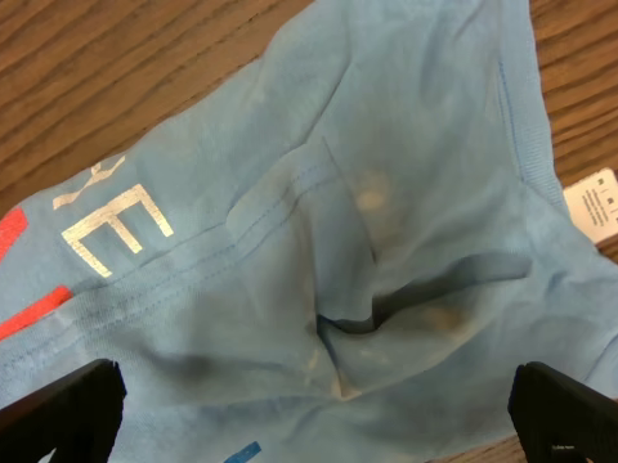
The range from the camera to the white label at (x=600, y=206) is 6.6 inches.
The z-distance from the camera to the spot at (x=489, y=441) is 6.5 inches.
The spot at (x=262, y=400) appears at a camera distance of 6.7 inches.
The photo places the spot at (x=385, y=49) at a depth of 5.9 inches.
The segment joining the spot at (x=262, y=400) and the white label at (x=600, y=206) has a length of 6.3 inches.
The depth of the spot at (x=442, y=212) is 6.2 inches.
